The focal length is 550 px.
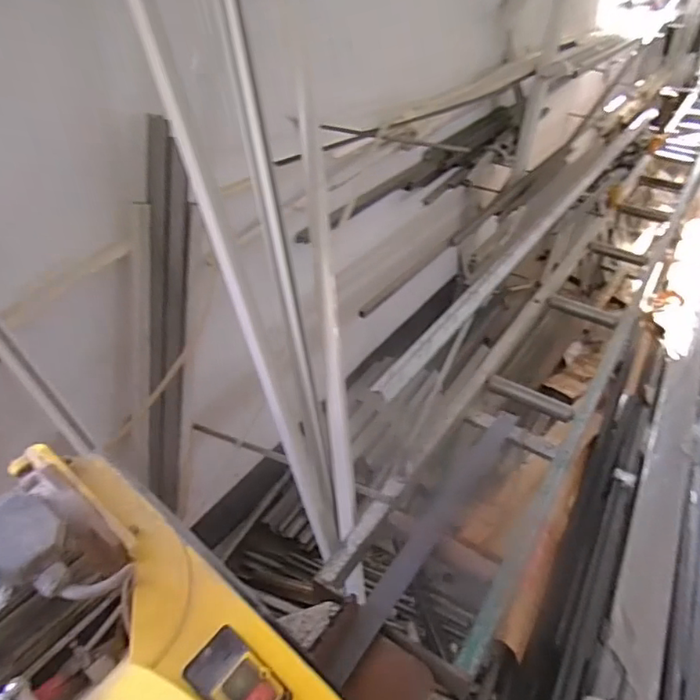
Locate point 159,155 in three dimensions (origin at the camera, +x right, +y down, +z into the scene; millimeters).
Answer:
(-289, -294, 831)

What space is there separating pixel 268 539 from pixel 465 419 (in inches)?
28.14

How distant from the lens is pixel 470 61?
2.009m

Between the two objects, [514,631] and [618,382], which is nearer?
[514,631]

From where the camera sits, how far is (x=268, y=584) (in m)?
1.508

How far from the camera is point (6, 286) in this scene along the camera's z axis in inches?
27.96

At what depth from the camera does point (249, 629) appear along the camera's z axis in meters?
0.521

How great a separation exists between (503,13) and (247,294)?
1.785 meters

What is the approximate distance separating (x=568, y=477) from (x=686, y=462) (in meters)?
0.567

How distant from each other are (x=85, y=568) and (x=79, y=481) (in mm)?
82

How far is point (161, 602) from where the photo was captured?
1.683 feet

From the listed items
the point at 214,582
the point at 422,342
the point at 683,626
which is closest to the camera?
the point at 214,582

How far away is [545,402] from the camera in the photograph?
1183mm

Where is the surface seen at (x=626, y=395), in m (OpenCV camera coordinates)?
(1.149, 0.190, 2.280)

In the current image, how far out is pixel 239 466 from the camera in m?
1.502

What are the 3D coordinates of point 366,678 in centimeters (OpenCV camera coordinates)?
(2.0, 41.3, 69.0)

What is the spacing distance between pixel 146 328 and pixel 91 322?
94 millimetres

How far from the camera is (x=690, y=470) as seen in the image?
2.011m

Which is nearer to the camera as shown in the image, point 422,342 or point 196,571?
point 196,571

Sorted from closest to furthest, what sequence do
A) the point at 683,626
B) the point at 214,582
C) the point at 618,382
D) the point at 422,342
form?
the point at 214,582 < the point at 422,342 < the point at 683,626 < the point at 618,382

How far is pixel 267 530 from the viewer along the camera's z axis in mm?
1567

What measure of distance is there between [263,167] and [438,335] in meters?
0.662
